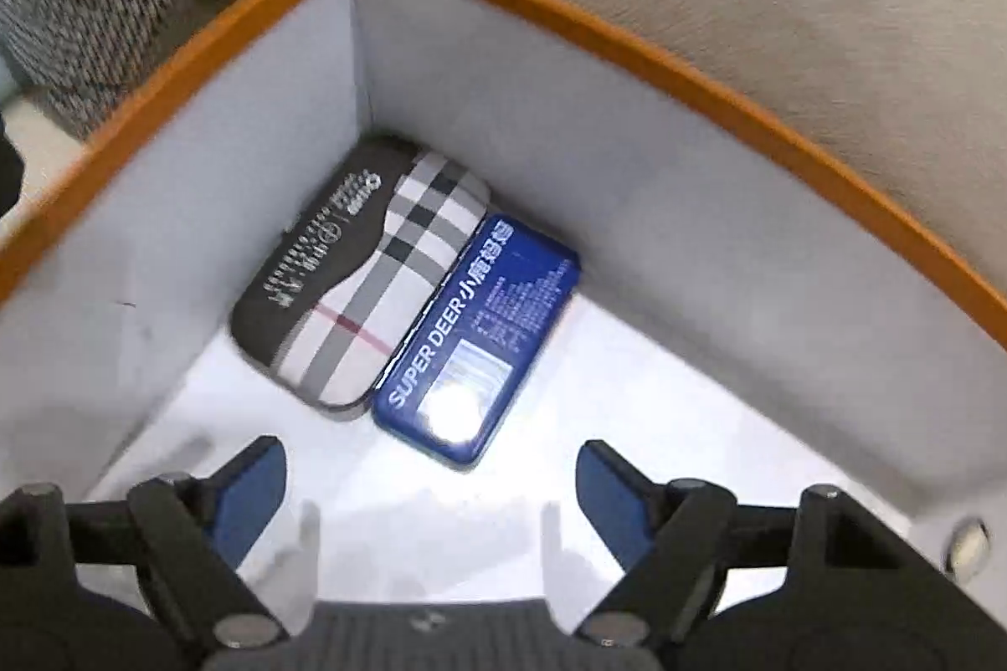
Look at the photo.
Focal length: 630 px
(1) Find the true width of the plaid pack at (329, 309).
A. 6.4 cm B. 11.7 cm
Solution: A
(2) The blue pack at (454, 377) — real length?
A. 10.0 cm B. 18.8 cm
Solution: A
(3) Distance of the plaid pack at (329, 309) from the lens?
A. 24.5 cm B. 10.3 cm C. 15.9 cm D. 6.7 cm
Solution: A
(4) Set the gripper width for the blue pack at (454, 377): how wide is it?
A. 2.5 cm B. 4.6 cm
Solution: B
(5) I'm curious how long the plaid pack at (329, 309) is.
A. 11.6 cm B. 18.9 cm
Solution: A
